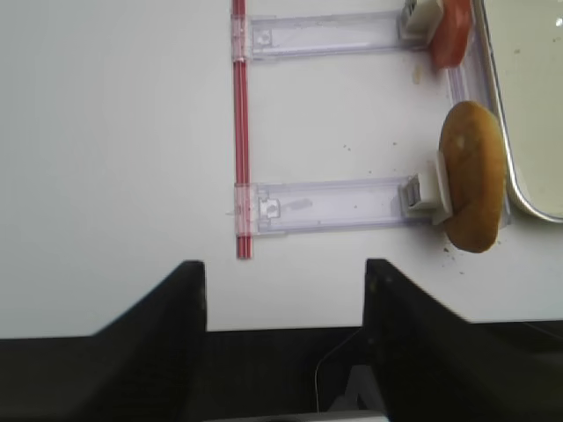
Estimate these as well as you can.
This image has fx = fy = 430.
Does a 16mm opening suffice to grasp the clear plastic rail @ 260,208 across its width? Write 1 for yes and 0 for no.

0

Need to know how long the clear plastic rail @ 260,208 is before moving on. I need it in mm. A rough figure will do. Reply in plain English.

In the real world, the longest dimension of the clear plastic rail @ 260,208 is about 120mm.

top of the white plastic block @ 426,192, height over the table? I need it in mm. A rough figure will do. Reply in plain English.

The top of the white plastic block @ 426,192 is 56mm above the table.

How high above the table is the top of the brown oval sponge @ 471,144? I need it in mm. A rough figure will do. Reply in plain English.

The top of the brown oval sponge @ 471,144 is 94mm above the table.

